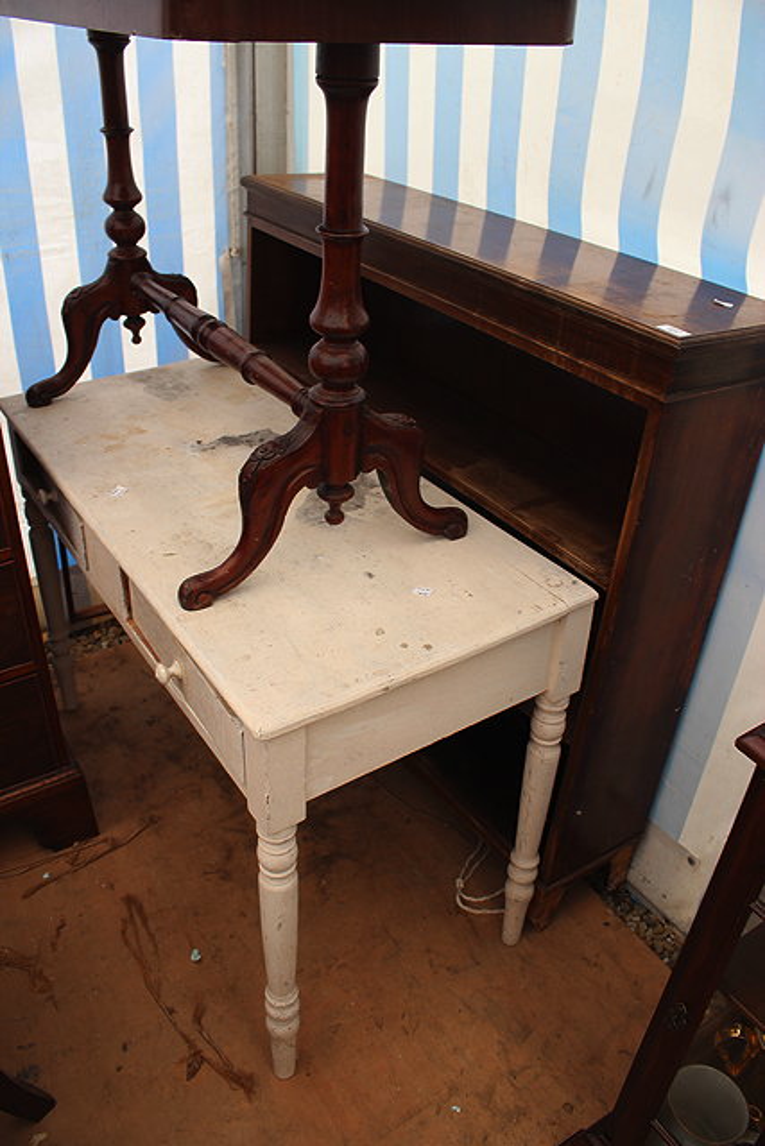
Q1. How far away from the viewer does the spot at pixel <180, 158> sit?
[A] 16.66 m
[B] 3.68 m
[C] 7.83 m
A1. [B]

Q2. How far does the turned white table leg at <280, 944> lie from the point of view of this shot?
[A] 5.20 m
[B] 3.62 m
[C] 1.75 m
[D] 2.52 m
A2. [D]

Q3. Please report the distance between the lens and the spot at pixel <645, 188>.
[A] 5.40 m
[B] 2.69 m
A3. [B]

Q4. Would the spot at pixel <181, 176> be farther from the viewpoint than the spot at pixel <326, 405>?
[A] No
[B] Yes
A4. [B]

Q5. please estimate depth for the table drawer at <187, 684>
[A] 1.52 m
[B] 4.03 m
[C] 0.94 m
[D] 2.48 m
A5. [D]

